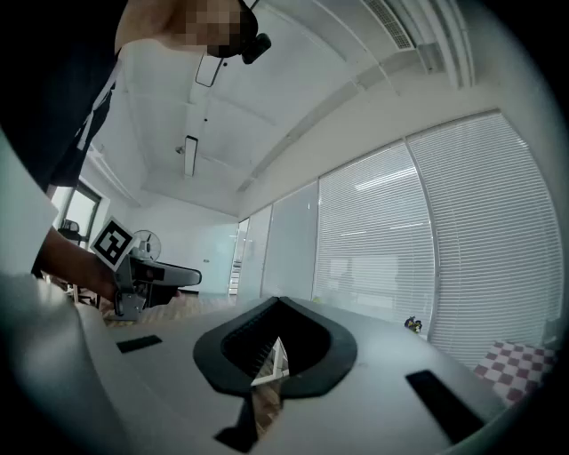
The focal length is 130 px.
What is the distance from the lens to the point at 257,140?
213.2 centimetres

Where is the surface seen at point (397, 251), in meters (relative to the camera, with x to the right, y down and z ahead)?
(0.784, 0.167, 0.759)

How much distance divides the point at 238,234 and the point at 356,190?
311.6 cm

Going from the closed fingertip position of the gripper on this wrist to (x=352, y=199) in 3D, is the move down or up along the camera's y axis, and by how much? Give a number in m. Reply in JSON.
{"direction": "up", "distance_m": 0.319}

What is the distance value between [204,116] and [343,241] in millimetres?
2737

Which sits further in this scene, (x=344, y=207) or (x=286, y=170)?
(x=286, y=170)

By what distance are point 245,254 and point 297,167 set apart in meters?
2.000

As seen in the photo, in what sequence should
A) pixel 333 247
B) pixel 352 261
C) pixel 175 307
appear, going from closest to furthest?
1. pixel 352 261
2. pixel 333 247
3. pixel 175 307

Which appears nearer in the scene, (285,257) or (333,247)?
(333,247)

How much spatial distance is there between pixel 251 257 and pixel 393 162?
100.34 inches

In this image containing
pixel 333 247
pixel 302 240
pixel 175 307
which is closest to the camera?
pixel 333 247

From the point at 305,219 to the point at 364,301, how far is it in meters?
1.080

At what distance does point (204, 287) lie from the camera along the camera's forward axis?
290.0 cm

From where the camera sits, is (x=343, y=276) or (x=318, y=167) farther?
(x=318, y=167)

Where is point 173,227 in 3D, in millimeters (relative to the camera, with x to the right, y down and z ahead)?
(-2727, -18, 2767)

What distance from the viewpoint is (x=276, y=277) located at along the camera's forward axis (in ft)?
5.907

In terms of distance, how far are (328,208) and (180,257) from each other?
3.403 meters

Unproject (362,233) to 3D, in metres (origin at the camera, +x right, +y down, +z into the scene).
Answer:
(0.643, 0.045, 1.016)

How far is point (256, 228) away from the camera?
2661 millimetres

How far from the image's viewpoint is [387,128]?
0.945m

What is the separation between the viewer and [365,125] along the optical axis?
3.803 ft

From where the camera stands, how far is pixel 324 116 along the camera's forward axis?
172.8 cm

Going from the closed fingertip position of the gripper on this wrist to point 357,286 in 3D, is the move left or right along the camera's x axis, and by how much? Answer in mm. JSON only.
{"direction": "right", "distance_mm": 582}

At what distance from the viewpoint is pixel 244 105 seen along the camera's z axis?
1523 mm

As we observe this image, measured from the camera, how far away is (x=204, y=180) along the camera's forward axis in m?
3.274

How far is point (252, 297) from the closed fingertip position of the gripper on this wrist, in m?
2.407

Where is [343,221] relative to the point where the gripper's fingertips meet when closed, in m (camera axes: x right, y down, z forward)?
(0.559, -0.110, 1.083)
